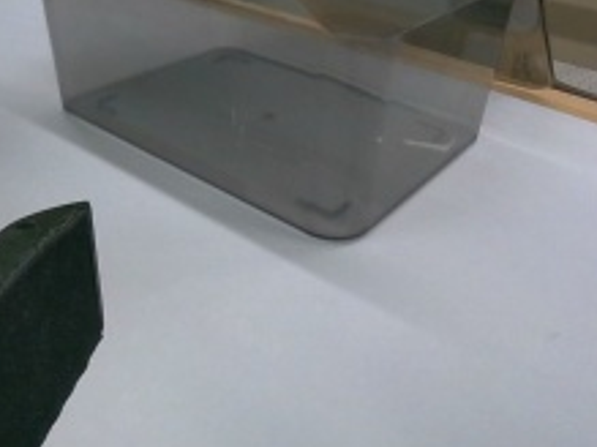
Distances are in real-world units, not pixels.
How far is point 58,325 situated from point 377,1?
354 millimetres

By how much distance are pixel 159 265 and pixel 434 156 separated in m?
0.153

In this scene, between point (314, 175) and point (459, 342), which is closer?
point (459, 342)

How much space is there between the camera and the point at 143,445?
0.188 meters

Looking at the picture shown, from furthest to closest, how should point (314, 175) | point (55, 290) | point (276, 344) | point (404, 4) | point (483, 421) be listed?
point (404, 4), point (314, 175), point (276, 344), point (483, 421), point (55, 290)

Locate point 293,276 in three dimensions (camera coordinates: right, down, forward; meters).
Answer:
(-0.002, 0.022, 0.255)

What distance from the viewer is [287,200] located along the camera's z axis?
0.901 ft

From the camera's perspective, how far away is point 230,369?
0.699 ft

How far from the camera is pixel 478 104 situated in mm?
337

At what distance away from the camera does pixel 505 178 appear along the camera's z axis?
0.331 metres

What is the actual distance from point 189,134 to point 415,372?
16.1 cm

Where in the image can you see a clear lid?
(530, 34)

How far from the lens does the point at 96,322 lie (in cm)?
9.3

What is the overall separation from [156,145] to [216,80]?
0.071m

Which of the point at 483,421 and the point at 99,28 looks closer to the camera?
the point at 483,421

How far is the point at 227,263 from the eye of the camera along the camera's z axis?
259mm

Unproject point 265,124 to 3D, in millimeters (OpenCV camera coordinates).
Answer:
(-14, -44, 260)

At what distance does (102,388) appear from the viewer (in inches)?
8.01
